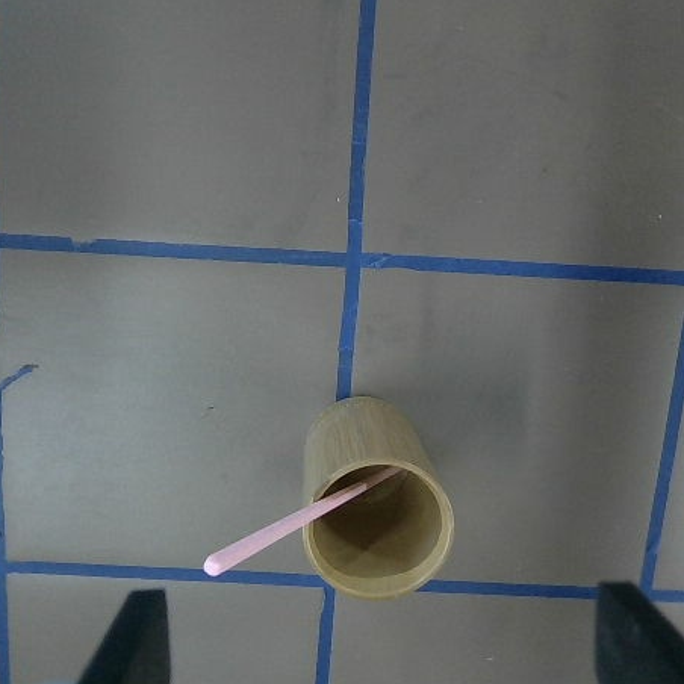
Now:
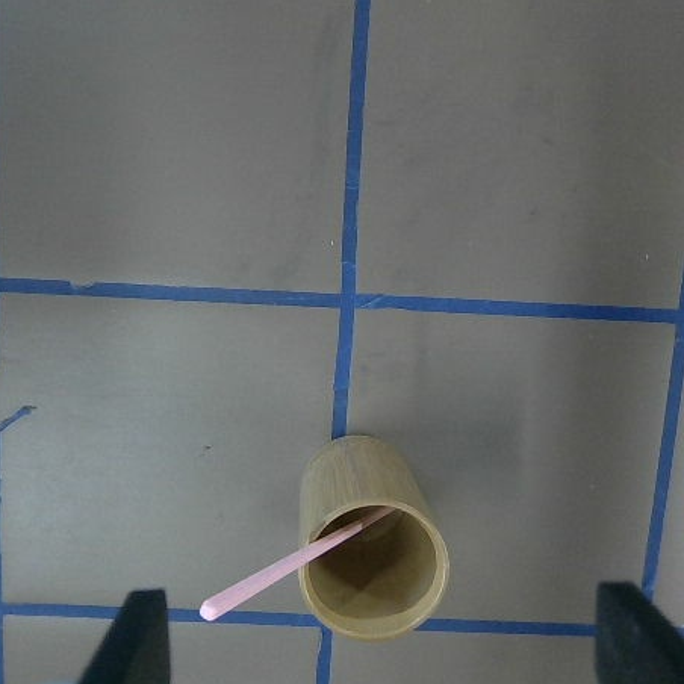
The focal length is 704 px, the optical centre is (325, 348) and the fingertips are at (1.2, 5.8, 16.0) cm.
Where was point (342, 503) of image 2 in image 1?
[347, 462]
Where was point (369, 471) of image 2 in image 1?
[375, 432]
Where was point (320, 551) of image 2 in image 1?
[324, 510]
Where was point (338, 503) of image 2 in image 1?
[343, 462]
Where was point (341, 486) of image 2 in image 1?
[346, 446]
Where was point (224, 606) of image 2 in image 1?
[228, 561]
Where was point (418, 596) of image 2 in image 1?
[422, 557]
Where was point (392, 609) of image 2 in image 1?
[396, 568]
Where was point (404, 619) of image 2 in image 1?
[408, 579]
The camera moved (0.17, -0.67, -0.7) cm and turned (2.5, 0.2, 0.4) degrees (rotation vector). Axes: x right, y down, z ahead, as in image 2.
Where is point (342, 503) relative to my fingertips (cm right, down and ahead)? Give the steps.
In image 1: (347, 462)
Lens distortion: small
Corrected for the turn = (347, 462) rotated by (-2.5, -0.2, -0.4) degrees = (346, 494)
Disparity in y = 494 - 503 = -9 px, too small to triangulate
Depth by eye ≈ 38.5 cm
Right of the camera = (x - centre x) × depth / focal length = (342 - 325) × 38.5 / 704 = 0.9 cm
Down from the camera = (y - centre y) × depth / focal length = (503 - 348) × 38.5 / 704 = 8.5 cm
Offset = (right, down, depth) - fingertips = (0.9, 8.5, 38.5) - (1.2, 5.8, 16.0) = (-0.3, 2.7, 22.5) cm
Is that point where the fingertips would close? no
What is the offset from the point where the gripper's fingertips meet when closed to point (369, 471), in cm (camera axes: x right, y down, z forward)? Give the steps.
In image 1: (375, 432)
Lens distortion: small
Corrected for the turn = (375, 432) rotated by (-2.5, -0.2, -0.4) degrees = (374, 463)
Disparity in y = 463 - 471 = -8 px, too small to triangulate
Depth by eye ≈ 42.4 cm
Right of the camera = (x - centre x) × depth / focal length = (369 - 325) × 42.4 / 704 = 2.6 cm
Down from the camera = (y - centre y) × depth / focal length = (471 - 348) × 42.4 / 704 = 7.4 cm
Offset = (right, down, depth) - fingertips = (2.6, 7.4, 42.4) - (1.2, 5.8, 16.0) = (1.4, 1.6, 26.4) cm
Is that point where the fingertips would close? no
